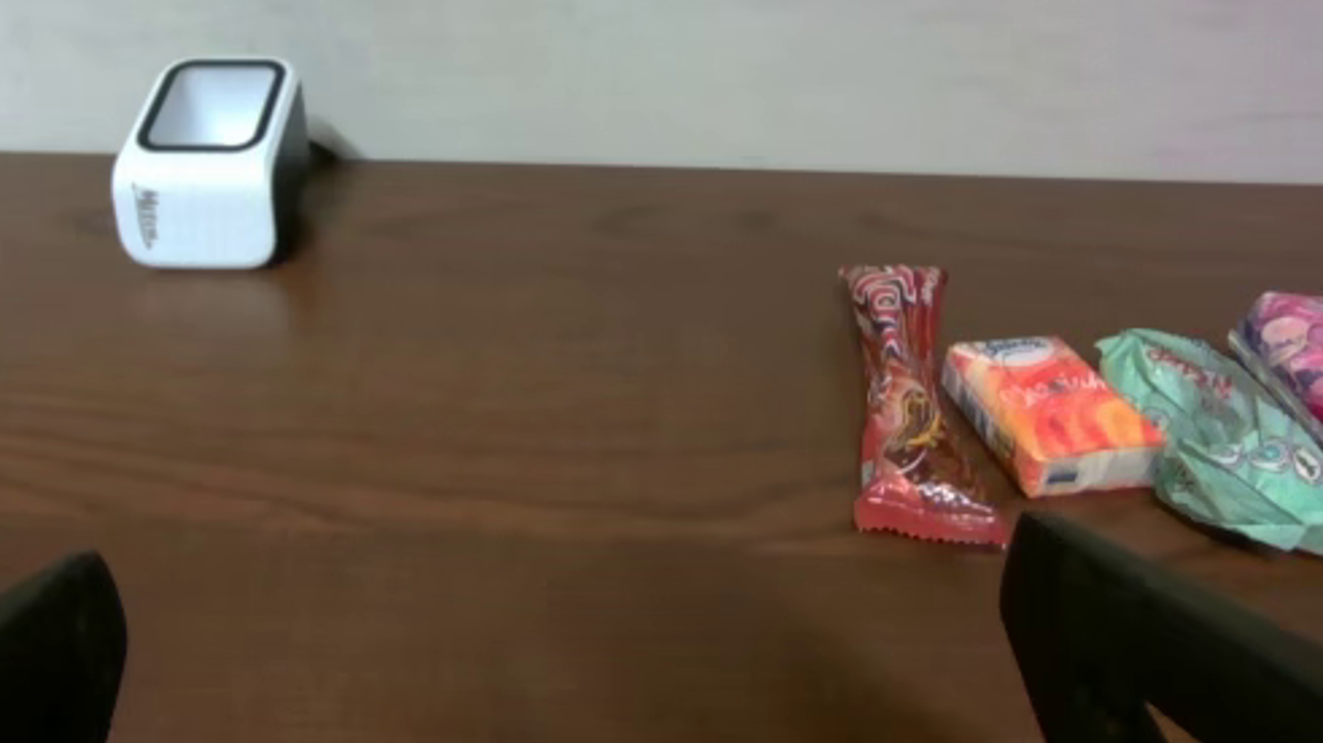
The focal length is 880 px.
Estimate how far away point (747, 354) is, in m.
0.422
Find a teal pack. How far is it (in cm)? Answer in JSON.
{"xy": [1243, 475], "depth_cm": 30.2}
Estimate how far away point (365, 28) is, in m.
0.575
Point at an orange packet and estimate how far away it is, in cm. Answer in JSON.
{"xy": [1071, 440], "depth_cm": 32.9}
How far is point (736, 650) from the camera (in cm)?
27.9
